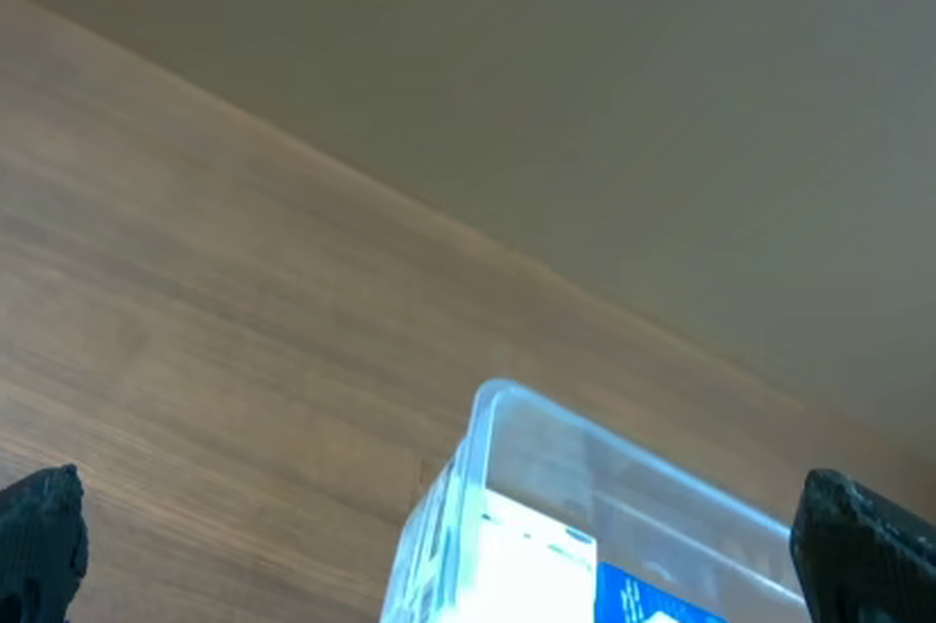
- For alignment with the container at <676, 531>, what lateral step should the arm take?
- About 11.7 cm right.
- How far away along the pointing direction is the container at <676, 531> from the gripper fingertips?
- 19.8 cm in the pointing direction.
